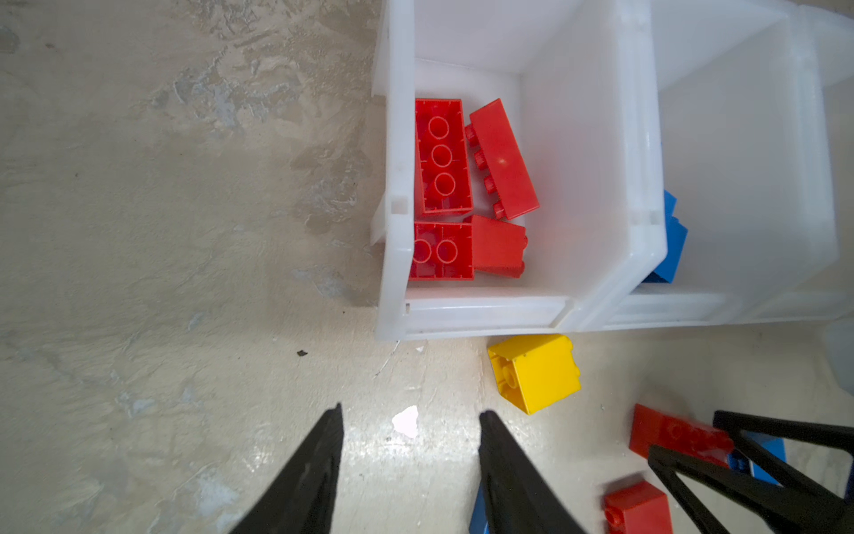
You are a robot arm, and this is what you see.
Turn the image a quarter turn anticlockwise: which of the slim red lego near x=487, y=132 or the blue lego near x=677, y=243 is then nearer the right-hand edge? The blue lego
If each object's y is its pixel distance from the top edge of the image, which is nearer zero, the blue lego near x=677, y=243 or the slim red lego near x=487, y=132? The slim red lego
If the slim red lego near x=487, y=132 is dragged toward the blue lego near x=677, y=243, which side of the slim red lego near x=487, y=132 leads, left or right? Right
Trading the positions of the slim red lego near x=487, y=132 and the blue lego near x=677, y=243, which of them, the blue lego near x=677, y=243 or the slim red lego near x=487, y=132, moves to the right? The slim red lego
